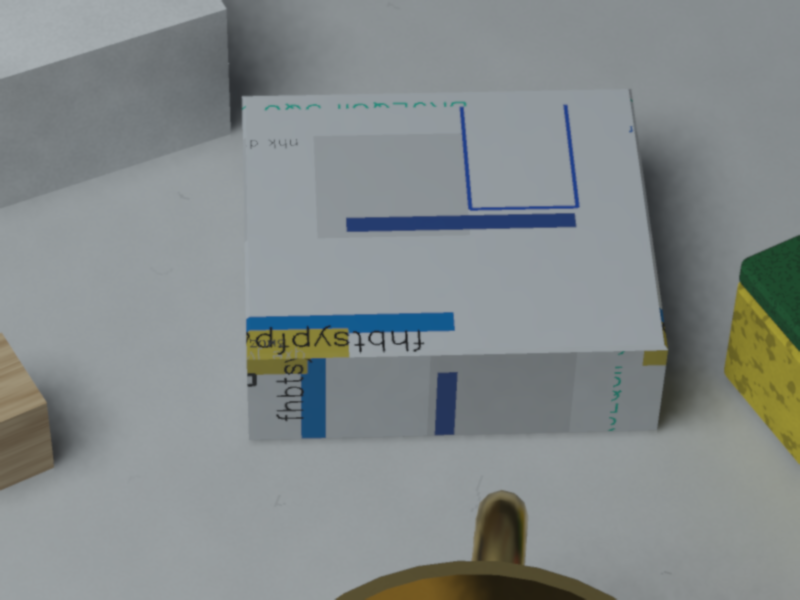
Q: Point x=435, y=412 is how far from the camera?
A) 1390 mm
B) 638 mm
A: B
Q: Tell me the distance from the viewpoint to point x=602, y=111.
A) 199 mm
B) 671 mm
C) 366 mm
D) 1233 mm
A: B
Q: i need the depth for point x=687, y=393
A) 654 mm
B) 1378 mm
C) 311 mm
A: A
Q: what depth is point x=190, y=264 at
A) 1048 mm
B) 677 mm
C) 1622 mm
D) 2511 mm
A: B
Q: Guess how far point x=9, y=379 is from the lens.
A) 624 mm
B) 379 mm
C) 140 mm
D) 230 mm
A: A
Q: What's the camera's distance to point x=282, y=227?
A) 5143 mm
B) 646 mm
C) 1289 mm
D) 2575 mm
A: B
